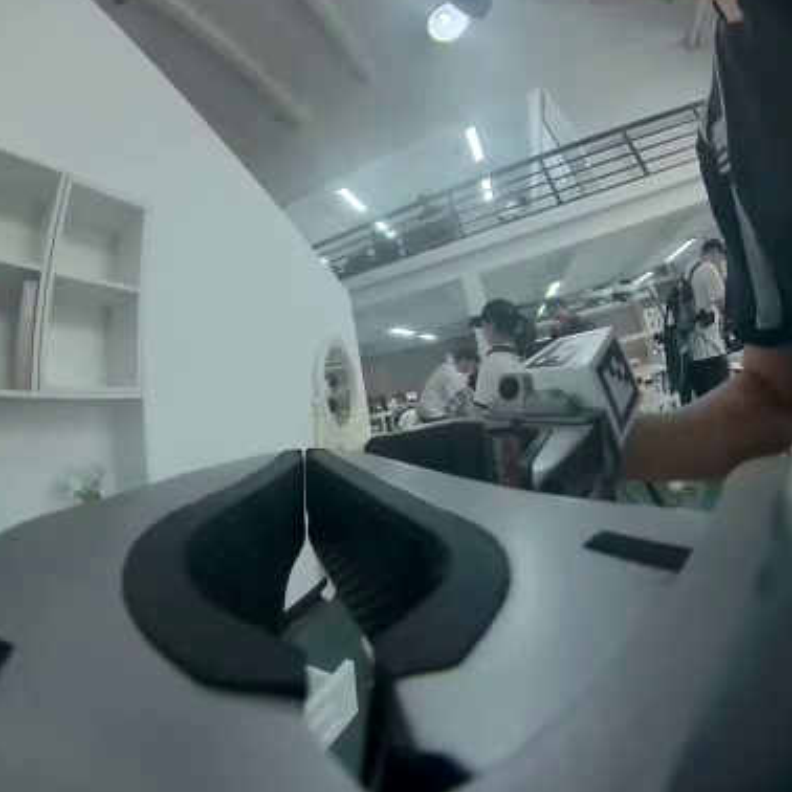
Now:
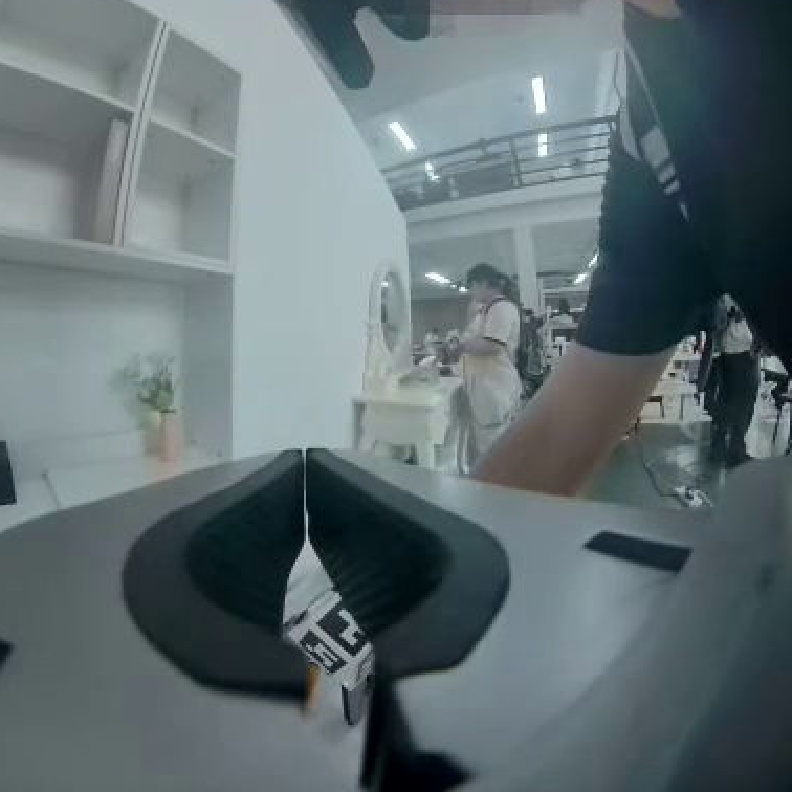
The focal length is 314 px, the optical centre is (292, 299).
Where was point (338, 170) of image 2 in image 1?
[267, 261]
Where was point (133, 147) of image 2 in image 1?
[42, 303]
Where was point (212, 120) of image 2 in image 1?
[128, 247]
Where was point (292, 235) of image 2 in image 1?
[219, 335]
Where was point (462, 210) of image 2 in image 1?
[408, 268]
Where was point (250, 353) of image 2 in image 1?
[183, 454]
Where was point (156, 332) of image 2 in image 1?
[85, 448]
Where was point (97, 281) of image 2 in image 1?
[32, 407]
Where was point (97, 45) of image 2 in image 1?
[18, 194]
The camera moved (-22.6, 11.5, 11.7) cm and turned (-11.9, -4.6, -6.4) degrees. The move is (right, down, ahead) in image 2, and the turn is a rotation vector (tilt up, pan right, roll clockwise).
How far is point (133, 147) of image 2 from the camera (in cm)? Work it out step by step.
Same point in image 1: (42, 303)
Lens distortion: too large to triangulate
Depth by eye ≈ 57.5 cm
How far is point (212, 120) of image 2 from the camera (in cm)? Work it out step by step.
Same point in image 1: (128, 247)
Lens distortion: too large to triangulate
Depth by eye ≈ 89.6 cm
